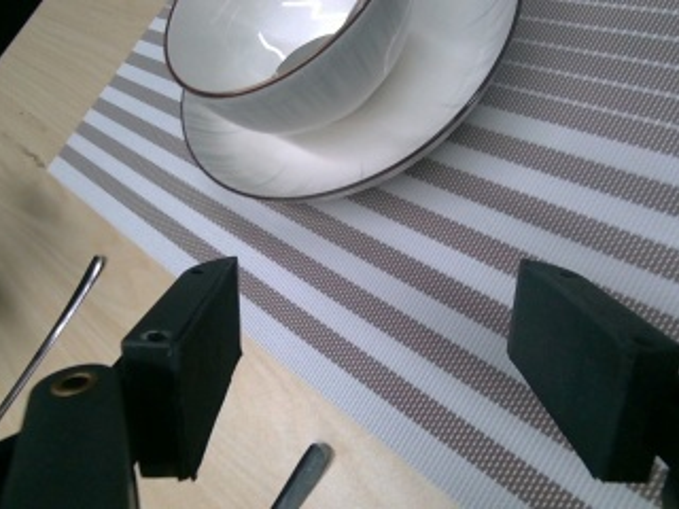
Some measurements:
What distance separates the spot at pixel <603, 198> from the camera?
0.177 m.

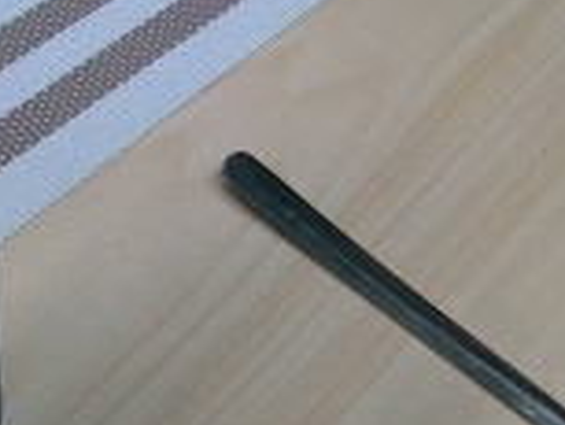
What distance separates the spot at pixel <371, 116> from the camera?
0.197 m.

